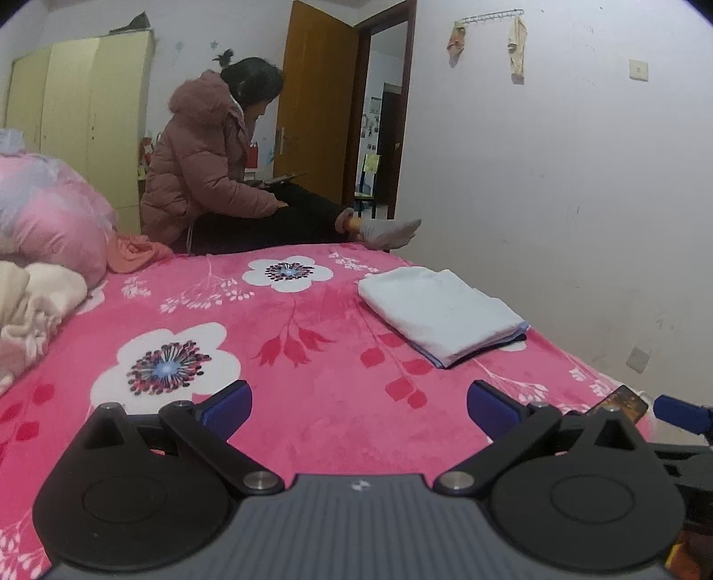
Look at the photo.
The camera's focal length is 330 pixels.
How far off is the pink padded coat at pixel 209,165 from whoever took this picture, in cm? approx. 81.5 centimetres
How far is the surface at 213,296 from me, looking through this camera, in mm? approx. 671 millimetres
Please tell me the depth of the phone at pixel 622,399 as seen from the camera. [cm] approx. 43.1 centimetres
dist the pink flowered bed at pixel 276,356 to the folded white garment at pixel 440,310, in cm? approx. 32.0 centimetres
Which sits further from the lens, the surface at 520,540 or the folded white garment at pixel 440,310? the folded white garment at pixel 440,310
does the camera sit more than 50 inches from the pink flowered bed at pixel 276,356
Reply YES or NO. NO
